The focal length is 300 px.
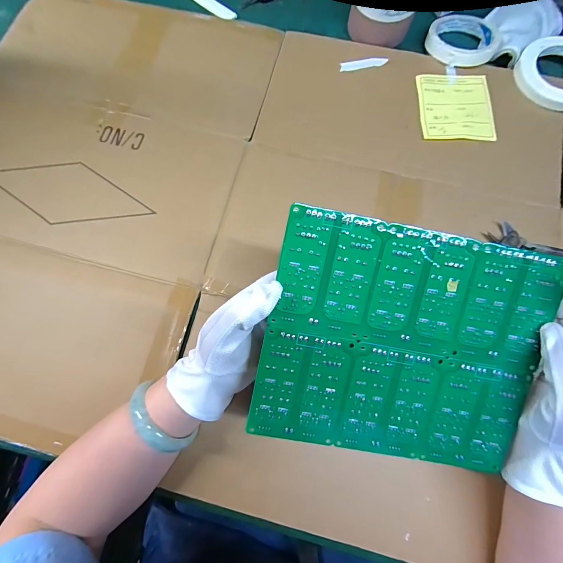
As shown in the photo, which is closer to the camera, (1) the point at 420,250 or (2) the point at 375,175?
(1) the point at 420,250

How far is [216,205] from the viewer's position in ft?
1.23

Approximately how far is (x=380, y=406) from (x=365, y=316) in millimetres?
74

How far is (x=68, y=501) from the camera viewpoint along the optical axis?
0.23 m

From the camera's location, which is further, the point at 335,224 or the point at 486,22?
the point at 486,22

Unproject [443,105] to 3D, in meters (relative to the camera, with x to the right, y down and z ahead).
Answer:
(0.216, -0.234, 0.420)

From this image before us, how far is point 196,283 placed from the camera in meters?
0.34

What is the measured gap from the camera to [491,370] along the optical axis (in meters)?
0.23

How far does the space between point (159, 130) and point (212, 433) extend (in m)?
0.38

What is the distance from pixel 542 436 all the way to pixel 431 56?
18.86 inches

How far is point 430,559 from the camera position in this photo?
27.6cm

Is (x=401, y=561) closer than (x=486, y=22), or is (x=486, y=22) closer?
(x=401, y=561)

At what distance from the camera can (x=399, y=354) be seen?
9.04 inches

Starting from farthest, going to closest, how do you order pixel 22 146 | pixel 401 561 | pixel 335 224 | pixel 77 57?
1. pixel 77 57
2. pixel 22 146
3. pixel 401 561
4. pixel 335 224

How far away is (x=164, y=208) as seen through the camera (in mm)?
369

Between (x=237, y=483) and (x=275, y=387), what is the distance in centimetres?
14.5

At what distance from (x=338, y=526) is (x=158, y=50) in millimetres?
635

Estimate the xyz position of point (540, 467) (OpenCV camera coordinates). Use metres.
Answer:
(0.188, 0.136, 0.223)

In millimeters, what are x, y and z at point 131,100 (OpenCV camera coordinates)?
(-205, -245, 411)

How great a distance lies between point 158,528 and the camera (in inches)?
16.75

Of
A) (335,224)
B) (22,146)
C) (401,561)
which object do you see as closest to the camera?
(335,224)

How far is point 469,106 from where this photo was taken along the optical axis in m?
0.42

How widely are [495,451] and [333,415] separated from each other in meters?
0.14
